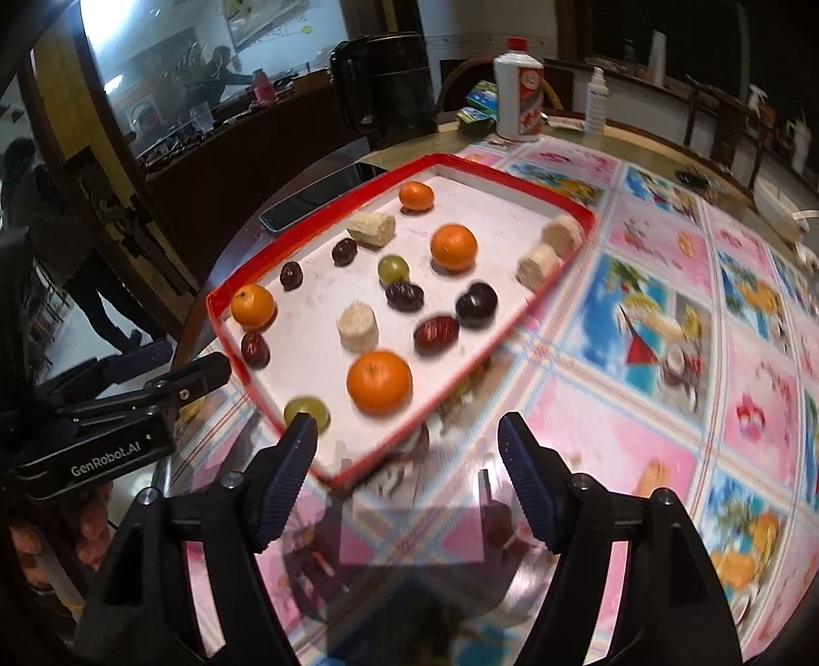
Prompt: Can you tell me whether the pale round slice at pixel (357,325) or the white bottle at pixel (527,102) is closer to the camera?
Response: the pale round slice

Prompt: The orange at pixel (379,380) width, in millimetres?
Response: 35mm

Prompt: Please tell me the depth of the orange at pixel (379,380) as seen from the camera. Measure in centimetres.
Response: 16.2cm

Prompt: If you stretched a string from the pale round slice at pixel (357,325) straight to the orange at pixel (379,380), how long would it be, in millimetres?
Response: 45mm

